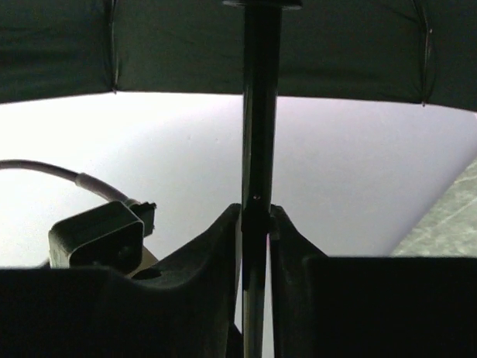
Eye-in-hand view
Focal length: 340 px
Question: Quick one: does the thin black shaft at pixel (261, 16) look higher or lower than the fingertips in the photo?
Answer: higher

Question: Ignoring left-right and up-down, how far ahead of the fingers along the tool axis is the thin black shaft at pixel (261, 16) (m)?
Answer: ~0.016 m

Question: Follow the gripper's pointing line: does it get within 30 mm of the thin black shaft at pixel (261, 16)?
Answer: no

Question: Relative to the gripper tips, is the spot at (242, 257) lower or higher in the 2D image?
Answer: lower

